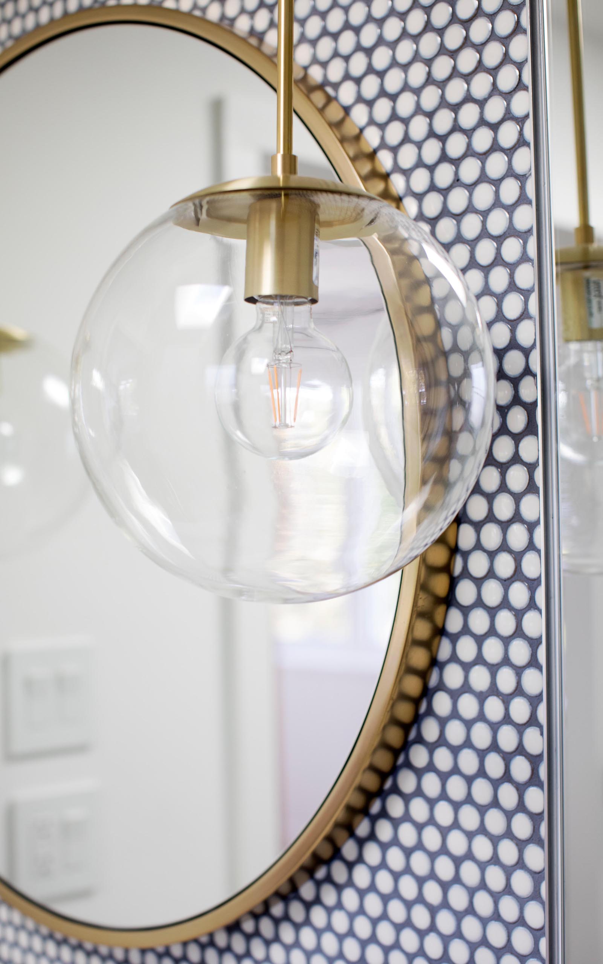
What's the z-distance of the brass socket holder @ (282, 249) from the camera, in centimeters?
77.4 cm.

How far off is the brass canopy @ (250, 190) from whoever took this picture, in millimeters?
771 mm.

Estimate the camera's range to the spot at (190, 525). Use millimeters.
789 mm.

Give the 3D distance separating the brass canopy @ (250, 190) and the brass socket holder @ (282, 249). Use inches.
1.5 in.

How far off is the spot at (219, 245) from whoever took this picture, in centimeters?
79.4 cm.

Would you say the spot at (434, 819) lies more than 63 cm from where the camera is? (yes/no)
Yes.

